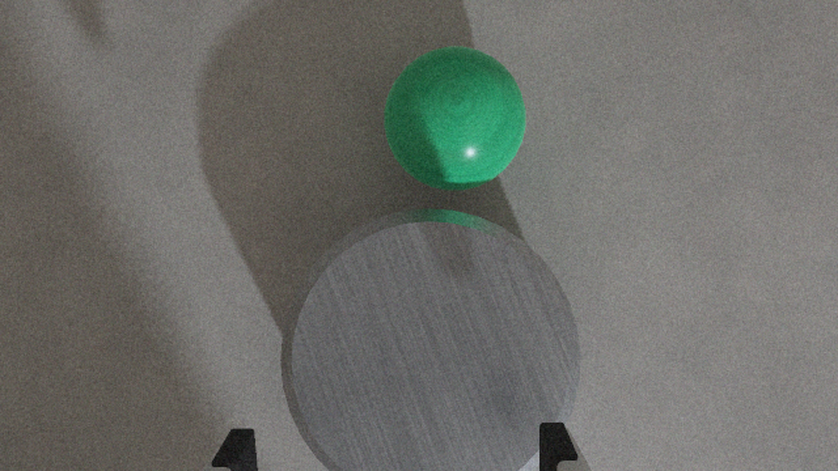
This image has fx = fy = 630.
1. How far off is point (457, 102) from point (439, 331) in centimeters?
6.3 cm.
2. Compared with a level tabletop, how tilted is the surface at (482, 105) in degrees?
20 degrees.
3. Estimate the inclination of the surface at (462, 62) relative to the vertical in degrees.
54 degrees.
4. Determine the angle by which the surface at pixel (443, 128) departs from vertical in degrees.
67 degrees.
